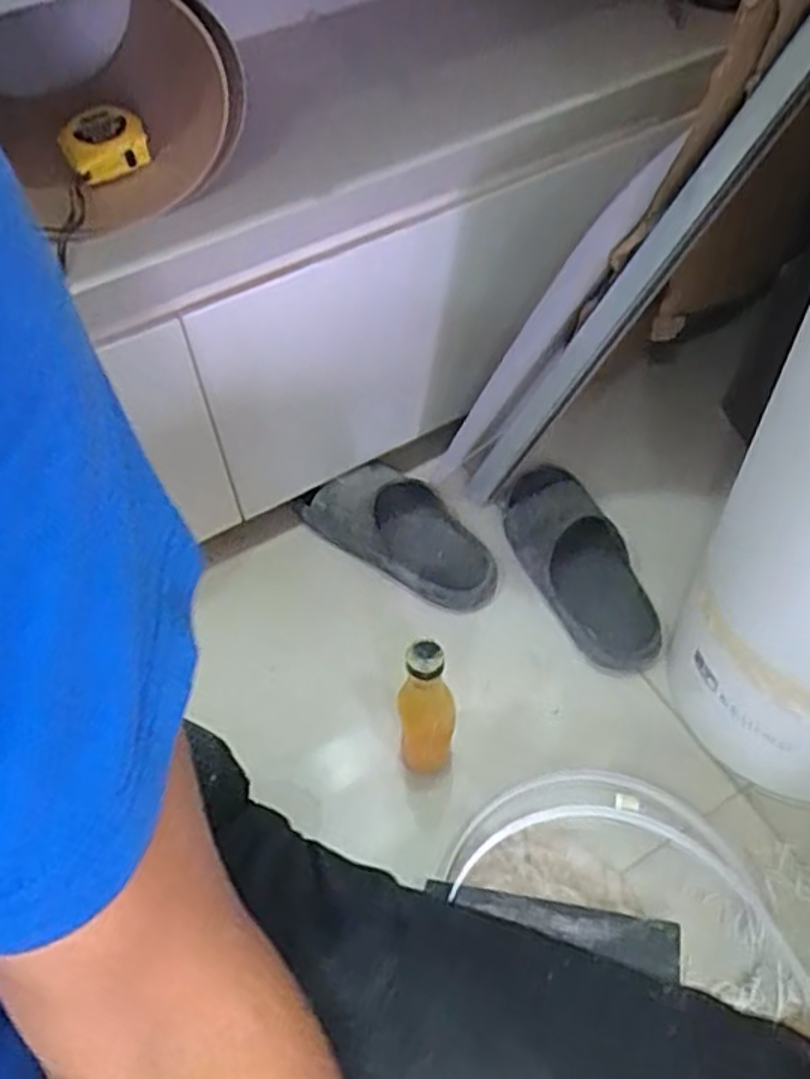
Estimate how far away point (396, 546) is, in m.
0.96
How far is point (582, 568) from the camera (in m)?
0.90
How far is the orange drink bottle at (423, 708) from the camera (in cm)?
77.5
